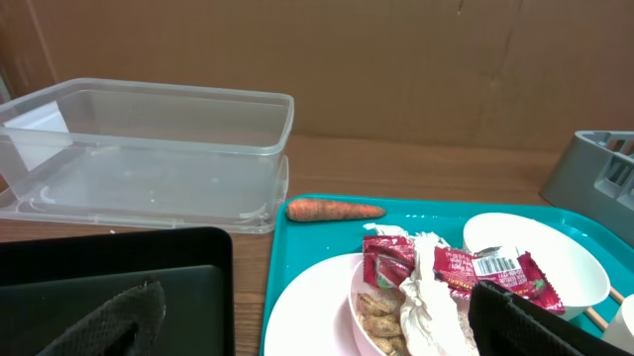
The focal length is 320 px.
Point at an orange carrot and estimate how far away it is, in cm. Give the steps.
Location: (304, 209)
Edges: (286, 210), (384, 210)
Span in pixels = 384 - 286 = 98 px
Physical span ≈ 12.3 cm
Distance = focal length · physical span / span in pixels = 320 · 12.3 / 98 = 40.2 cm
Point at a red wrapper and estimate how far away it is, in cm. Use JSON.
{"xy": [463, 268], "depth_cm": 26.0}
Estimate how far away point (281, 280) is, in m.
0.30
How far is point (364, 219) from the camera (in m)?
0.40
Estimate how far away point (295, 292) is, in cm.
27.1
